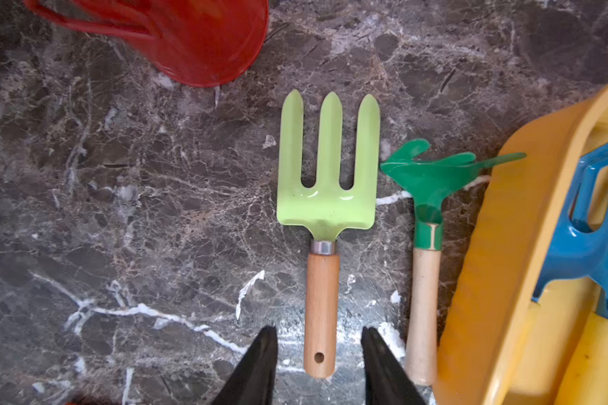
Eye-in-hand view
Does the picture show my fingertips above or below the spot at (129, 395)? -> above
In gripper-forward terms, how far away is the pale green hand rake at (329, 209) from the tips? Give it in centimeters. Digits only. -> 8.5
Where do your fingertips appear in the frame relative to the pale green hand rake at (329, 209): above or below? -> below
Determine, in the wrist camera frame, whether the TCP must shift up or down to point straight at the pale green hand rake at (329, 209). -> up
